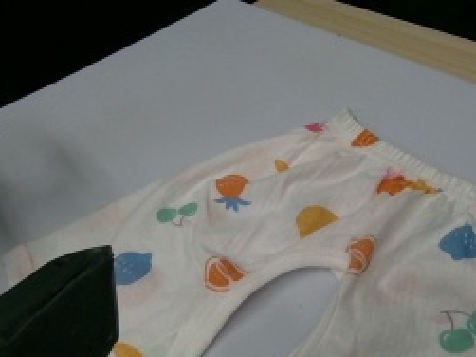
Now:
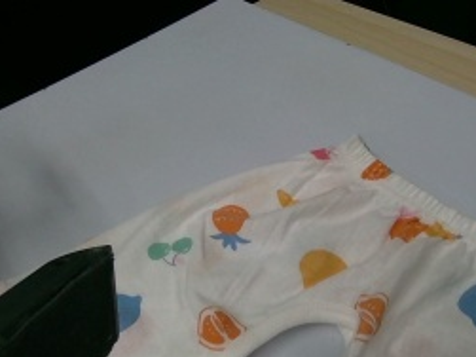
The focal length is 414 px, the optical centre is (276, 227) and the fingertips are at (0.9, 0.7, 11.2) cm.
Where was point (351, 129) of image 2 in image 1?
[342, 105]
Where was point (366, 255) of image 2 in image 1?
[356, 208]
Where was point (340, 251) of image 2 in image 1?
[332, 206]
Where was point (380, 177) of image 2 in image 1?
[368, 144]
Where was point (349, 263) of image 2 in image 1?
[341, 215]
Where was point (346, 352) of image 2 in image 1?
[338, 287]
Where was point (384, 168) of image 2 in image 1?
[371, 136]
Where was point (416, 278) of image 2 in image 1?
[401, 224]
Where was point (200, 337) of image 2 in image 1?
[206, 282]
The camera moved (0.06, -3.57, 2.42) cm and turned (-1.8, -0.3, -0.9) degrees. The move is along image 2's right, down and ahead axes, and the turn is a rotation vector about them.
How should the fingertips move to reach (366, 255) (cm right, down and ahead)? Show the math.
Match in image 1: (356, 208)
Lens distortion: small
Corrected for the turn = (356, 208) rotated by (1.8, 0.3, 0.9) degrees = (359, 196)
Shift in y = 196 − 255 = -59 px
Pixels from centre = 196 − 227 = -31 px
Depth = (focal length × move down − pixels from centre × move ahead) / shift = (414 × (-3.57) − (-31) × 2.42) / (-59) = (-1477.98 − (-75.02)) / (-59) = -1402.96 / (-59) = 23.8 cm
Right of the camera = (x − centre x) × depth / focal length = (366 − 276) × 23.8 / 414 = 5.2 cm
Down from the camera = (y − centre y) × depth / focal length = (255 − 227) × 23.8 / 414 = 1.6 cm
From the fingertips = (right, down, depth) − fingertips = (5.2, 1.6, 23.8) − (0.9, 0.7, 11.2) = (4.3, 0.9, 12.6) cm
Between the fingers? no
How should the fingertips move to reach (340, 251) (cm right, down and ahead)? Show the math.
Match in image 1: (332, 206)
Lens distortion: small
Corrected for the turn = (332, 206) rotated by (1.8, 0.3, 0.9) degrees = (335, 194)
Shift in y = 194 − 251 = -57 px
Pixels from centre = 194 − 227 = -33 px
Depth = (focal length × move down − pixels from centre × move ahead) / shift = (414 × (-3.57) − (-33) × 2.42) / (-57) = (-1477.98 − (-79.86)) / (-57) = -1398.12 / (-57) = 24.5 cm
Right of the camera = (x − centre x) × depth / focal length = (340 − 276) × 24.5 / 414 = 3.8 cm
Down from the camera = (y − centre y) × depth / focal length = (251 − 227) × 24.5 / 414 = 1.4 cm
From the fingertips = (right, down, depth) − fingertips = (3.8, 1.4, 24.5) − (0.9, 0.7, 11.2) = (2.9, 0.7, 13.3) cm
Between the fingers? no
